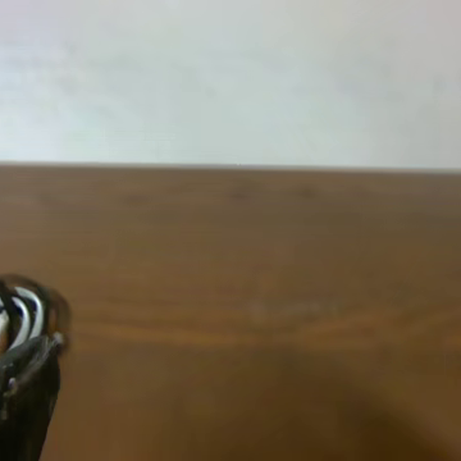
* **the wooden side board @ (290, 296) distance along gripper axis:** 24.5 centimetres.
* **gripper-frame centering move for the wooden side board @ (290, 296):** Right 2.7 centimetres, then down 14.1 centimetres.
